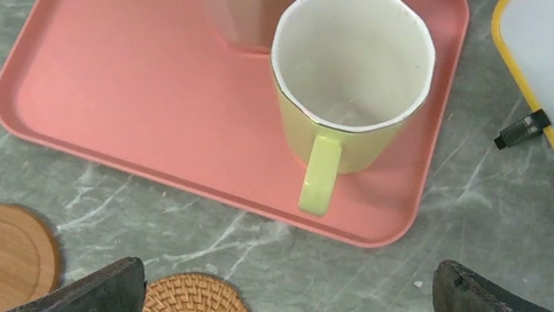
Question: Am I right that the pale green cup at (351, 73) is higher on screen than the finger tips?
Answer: Yes

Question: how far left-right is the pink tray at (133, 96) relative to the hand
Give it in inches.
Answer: Left by 4.8in

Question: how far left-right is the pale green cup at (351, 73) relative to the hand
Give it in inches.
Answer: Right by 1.3in

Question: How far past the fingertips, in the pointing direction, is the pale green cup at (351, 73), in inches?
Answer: Roughly 7.6in

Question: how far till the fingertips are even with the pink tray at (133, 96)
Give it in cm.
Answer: Roughly 21.1cm

